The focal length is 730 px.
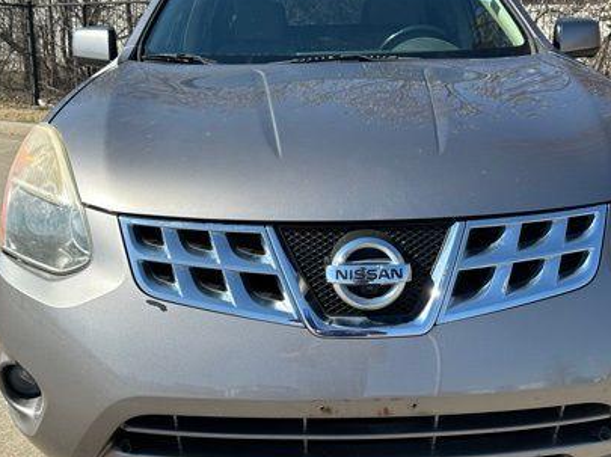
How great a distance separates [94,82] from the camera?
8.19ft

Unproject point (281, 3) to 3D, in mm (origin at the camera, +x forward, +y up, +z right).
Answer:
(3000, 938, -100)

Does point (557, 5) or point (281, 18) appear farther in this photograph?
point (557, 5)

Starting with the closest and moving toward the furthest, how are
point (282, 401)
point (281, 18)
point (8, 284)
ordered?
point (282, 401)
point (8, 284)
point (281, 18)

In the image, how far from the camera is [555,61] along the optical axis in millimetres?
2559

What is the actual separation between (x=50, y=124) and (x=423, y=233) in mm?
1137

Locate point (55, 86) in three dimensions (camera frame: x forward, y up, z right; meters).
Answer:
(14.18, 2.77, -4.88)

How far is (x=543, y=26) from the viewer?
8473mm

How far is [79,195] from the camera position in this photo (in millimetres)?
1743

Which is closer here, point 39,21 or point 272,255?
point 272,255

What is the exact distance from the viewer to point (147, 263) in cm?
163

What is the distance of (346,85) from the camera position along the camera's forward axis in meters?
2.15

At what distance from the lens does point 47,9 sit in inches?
528

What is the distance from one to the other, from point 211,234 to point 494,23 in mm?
1893

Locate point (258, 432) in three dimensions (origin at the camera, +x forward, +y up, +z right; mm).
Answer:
(1587, -439, -100)

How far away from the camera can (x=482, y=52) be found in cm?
272

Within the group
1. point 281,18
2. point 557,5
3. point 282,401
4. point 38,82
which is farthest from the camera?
point 38,82

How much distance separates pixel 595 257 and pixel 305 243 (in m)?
0.65

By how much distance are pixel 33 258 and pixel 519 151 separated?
3.96 ft

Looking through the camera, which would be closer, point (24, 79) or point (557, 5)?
point (557, 5)

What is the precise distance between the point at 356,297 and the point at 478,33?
1.77 metres

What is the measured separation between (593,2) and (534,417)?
7.96 meters

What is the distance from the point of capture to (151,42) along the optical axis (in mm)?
2877
